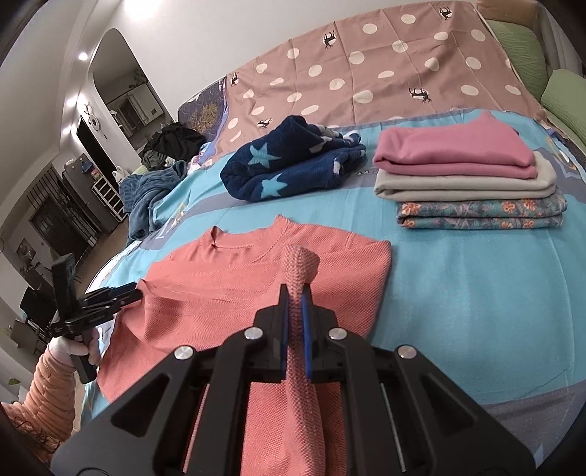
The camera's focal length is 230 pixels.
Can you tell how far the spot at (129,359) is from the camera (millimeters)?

207

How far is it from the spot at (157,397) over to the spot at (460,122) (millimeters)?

699

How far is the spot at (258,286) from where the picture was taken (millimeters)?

230

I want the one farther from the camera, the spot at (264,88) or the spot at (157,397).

spot at (264,88)

